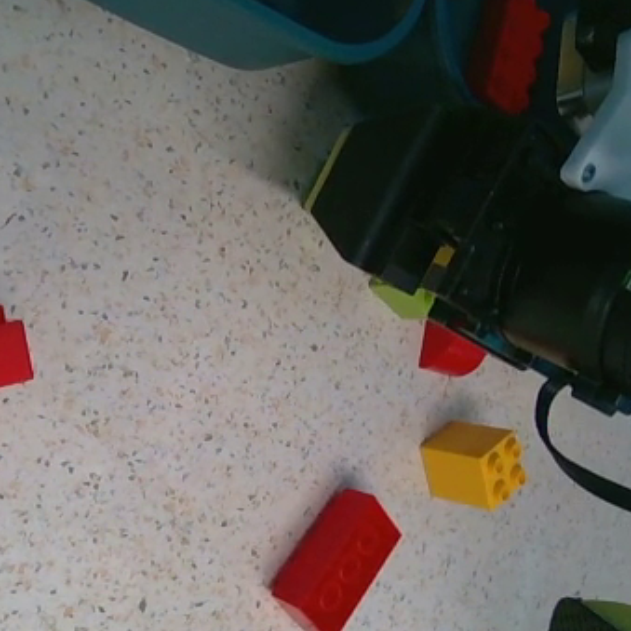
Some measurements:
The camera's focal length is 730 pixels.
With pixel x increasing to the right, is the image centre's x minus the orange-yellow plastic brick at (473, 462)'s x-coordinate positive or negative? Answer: Negative
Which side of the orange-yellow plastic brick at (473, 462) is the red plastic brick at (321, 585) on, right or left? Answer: Left
